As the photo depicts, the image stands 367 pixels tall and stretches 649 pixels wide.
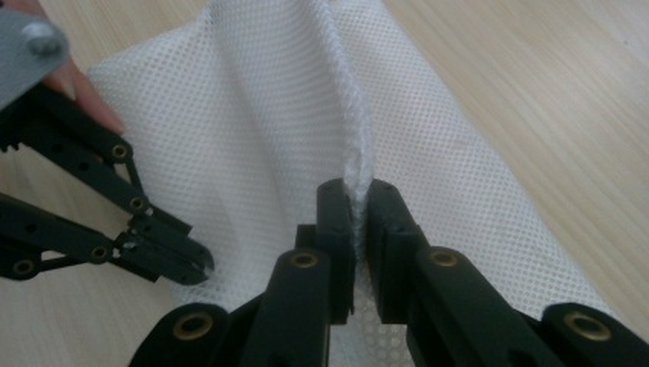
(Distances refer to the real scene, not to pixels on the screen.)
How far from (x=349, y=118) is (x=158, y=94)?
0.135 meters

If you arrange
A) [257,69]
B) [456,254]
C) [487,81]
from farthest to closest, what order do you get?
[487,81]
[257,69]
[456,254]

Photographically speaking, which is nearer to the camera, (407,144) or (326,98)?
(326,98)

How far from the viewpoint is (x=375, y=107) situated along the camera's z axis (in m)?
0.215

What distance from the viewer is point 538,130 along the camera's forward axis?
235 millimetres

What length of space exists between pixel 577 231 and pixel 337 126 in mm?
192

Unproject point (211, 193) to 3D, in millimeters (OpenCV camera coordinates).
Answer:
(-64, 6, 190)

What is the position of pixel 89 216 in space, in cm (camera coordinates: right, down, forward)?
(-14.1, 2.0, 19.8)

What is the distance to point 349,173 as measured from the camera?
10.6cm

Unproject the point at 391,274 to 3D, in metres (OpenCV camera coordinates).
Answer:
(0.015, 0.021, 0.076)

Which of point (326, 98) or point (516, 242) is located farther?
point (516, 242)

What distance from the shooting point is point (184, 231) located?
6.62 inches

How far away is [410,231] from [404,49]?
18.7cm

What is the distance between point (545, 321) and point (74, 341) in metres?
0.220

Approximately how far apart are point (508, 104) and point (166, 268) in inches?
9.62

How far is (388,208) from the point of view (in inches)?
3.45

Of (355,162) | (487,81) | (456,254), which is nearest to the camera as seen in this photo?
(456,254)

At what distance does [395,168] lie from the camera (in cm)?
20.8

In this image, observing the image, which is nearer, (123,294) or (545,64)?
(123,294)

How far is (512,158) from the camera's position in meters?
0.226

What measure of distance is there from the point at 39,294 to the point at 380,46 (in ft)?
0.833

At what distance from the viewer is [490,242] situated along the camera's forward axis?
0.645 feet

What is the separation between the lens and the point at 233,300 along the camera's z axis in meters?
0.179
